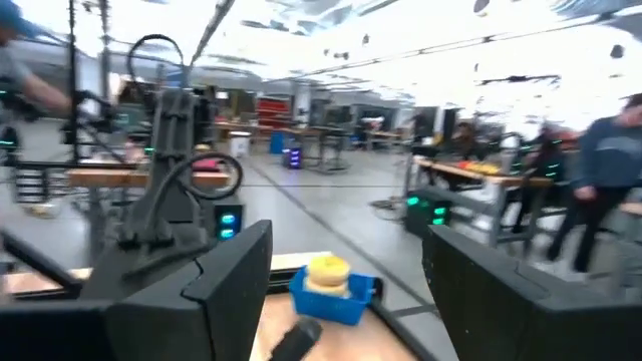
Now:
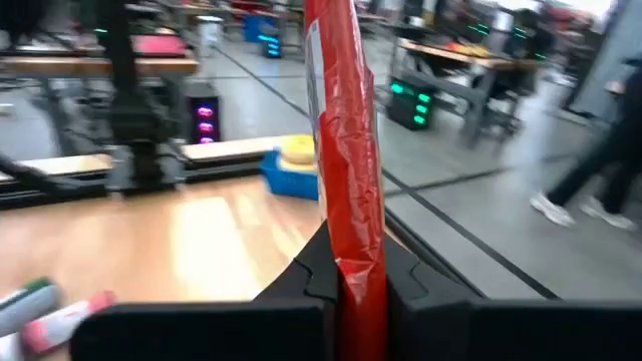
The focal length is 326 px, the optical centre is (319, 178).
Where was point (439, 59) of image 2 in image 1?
[452, 176]
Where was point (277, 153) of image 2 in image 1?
[305, 274]
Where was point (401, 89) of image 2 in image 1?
[416, 202]
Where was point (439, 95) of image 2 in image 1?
[454, 209]
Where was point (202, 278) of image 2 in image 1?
out of view
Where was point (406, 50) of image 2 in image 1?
[420, 166]
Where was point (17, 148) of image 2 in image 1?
[51, 247]
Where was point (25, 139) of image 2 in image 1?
[57, 238]
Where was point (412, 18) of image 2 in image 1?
[424, 139]
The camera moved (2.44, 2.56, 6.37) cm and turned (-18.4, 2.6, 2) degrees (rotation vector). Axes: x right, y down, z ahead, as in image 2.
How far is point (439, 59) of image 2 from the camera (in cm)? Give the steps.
Match in image 1: (452, 176)
Lens distortion: small
With the camera's turn undone = (452, 176) rotated by (18.4, -2.6, -2) degrees = (440, 64)
Shift in y = 64 - 59 = 5 px, too small to triangulate
Depth ≈ 351.6 cm
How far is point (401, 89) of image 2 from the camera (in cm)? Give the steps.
Match in image 1: (416, 202)
Lens distortion: small
With the camera's turn undone = (416, 202) rotated by (18.4, -2.6, -2) degrees = (402, 93)
Shift in y = 93 - 89 = 4 px, too small to triangulate
Depth ≈ 352.2 cm
